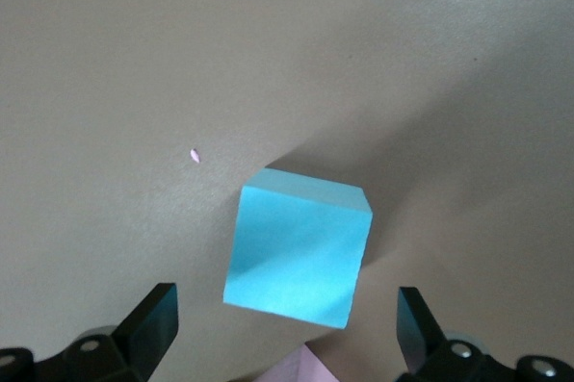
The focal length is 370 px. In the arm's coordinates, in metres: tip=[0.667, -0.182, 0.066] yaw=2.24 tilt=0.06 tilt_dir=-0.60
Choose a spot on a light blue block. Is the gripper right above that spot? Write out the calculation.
Light blue block: pixel (298, 251)
Where the gripper would land: (290, 293)
Error right in the image ≈ 0.004 m
Error up in the image ≈ 0.021 m
Image right, in the arm's axes = (cos(yaw), sin(yaw)) = (cos(2.24), sin(2.24)) = (-0.620, 0.784)
Image up, in the arm's axes = (-sin(yaw), cos(yaw)) = (-0.784, -0.620)
Move = error right * image right + error up * image up = 0.004 * (-0.620, 0.784) + 0.021 * (-0.784, -0.620) = (-0.019, -0.010) m
Target = tip + move = (0.667, -0.182) + (-0.019, -0.010) = (0.648, -0.192) m
Length of the move = sqrt((-0.019)^2 + (-0.010)^2) = 0.021 m
Lined up (within 0.02 m)? 0.021 >= 0.02, so no
